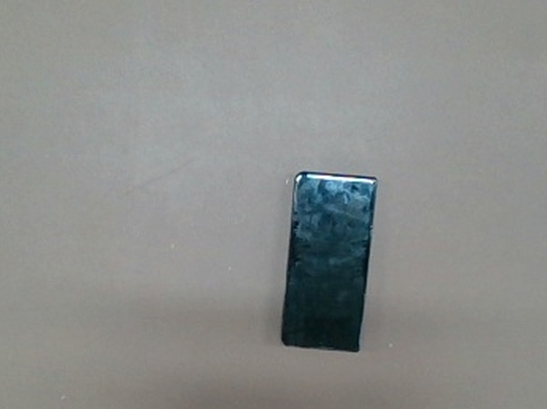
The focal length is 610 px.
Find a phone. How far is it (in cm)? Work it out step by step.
Position in the image: (334, 204)
Edge pixels: (320, 348), (336, 174)
Span in the image = sqrt((336 - 320)**2 + (348 - 174)**2) = 175 px
Physical span ~ 15.7 cm
Distance = focal length * physical span / span in the image = 610 * 15.7 / 175 = 54.7 cm
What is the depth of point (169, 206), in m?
0.546
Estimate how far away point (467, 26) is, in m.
0.522
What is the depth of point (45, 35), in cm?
52.6
